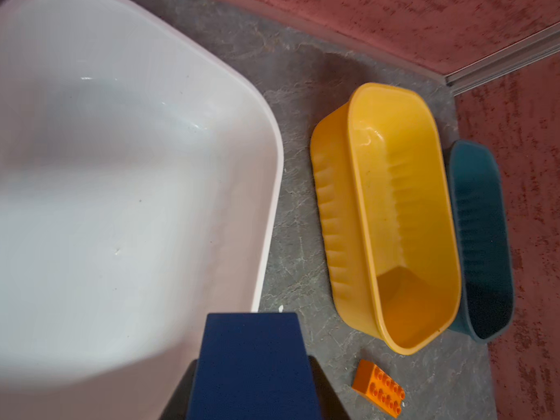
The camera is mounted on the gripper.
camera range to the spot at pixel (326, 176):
28.3 centimetres.
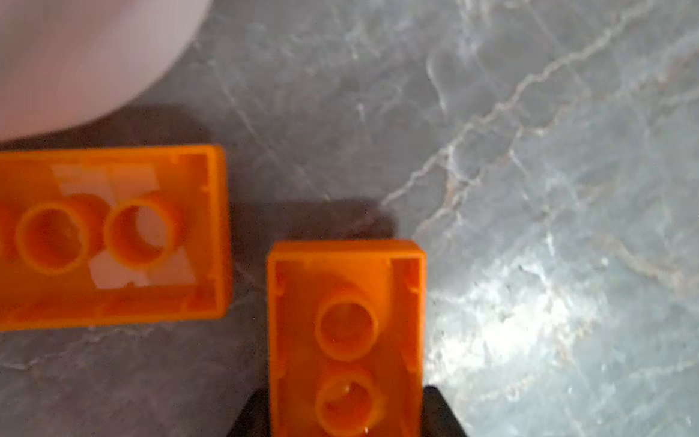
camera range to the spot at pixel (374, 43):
8.8 centimetres.
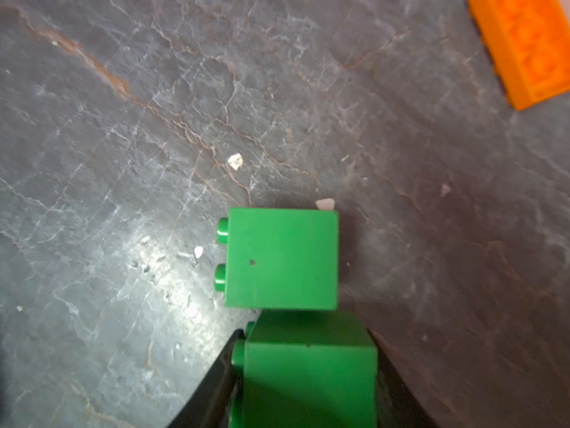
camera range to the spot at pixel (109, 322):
11.4 centimetres.
